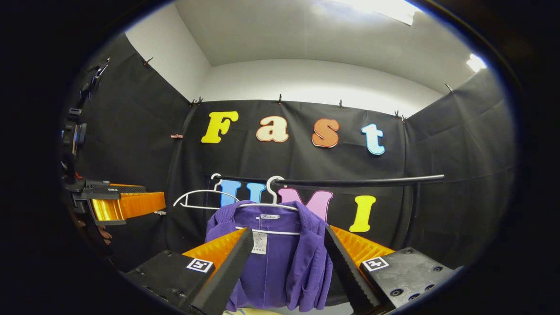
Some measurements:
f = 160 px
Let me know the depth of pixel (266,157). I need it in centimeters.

99.9cm

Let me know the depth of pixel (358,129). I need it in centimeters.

103.5cm

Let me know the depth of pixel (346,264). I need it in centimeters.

7.1cm

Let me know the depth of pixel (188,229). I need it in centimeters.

89.0cm

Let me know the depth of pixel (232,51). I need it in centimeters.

170.2cm

